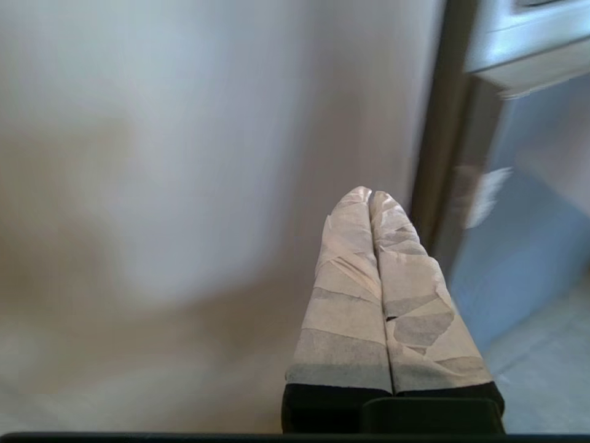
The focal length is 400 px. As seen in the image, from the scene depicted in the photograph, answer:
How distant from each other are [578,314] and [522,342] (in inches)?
8.00

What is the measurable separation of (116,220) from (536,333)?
1.093 m

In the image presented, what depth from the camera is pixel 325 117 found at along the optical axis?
0.394 meters

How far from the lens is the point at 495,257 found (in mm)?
643

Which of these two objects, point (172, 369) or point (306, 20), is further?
point (172, 369)

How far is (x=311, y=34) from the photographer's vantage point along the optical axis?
1.088ft

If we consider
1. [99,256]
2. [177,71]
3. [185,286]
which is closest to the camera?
[177,71]

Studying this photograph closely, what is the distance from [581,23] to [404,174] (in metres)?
0.289

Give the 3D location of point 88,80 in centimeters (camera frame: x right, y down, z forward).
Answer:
(-13.7, -9.4, 28.1)

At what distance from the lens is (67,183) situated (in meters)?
0.319

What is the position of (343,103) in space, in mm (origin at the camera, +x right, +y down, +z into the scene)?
(47, -116, 394)

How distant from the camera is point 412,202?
0.610m

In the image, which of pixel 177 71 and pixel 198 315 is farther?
pixel 198 315

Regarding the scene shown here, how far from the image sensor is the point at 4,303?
35.8cm

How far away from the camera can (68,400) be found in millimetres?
479

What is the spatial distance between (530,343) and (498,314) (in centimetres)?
23.6

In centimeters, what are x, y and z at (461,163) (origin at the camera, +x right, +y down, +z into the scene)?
(20.9, -7.4, 49.2)

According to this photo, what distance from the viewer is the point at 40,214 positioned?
0.325 m

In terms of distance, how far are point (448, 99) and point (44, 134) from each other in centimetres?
40.4

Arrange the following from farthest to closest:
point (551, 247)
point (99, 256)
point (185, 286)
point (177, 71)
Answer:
point (551, 247) > point (185, 286) > point (99, 256) > point (177, 71)

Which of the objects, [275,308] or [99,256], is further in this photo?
[275,308]

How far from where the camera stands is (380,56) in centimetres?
37.8

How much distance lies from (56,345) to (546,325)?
1.129m
